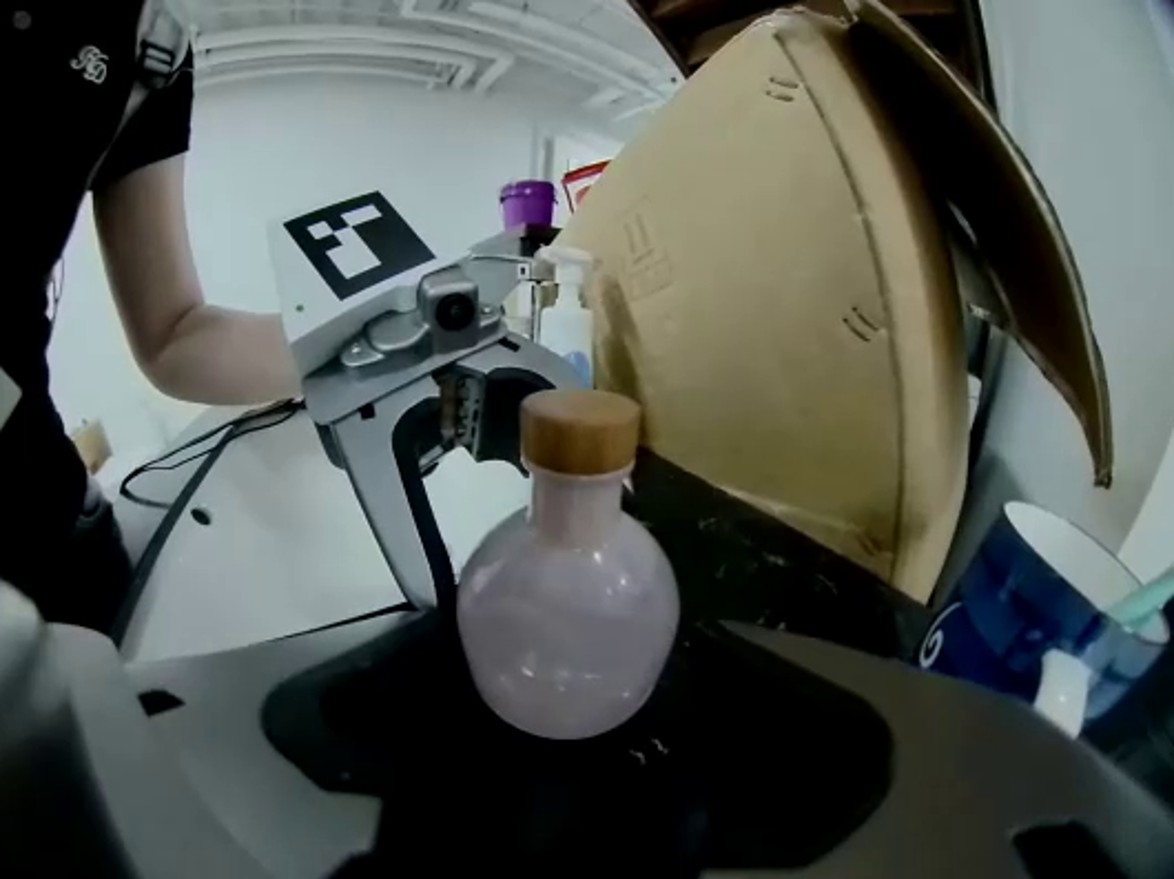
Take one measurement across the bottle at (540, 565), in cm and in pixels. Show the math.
Real size ≈ 4.7 cm
Endpoints: (466, 565), (670, 565)
Apparent size = 670 − 466 = 204 px
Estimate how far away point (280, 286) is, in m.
0.100
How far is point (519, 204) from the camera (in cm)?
79.9
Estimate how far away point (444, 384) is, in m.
0.158
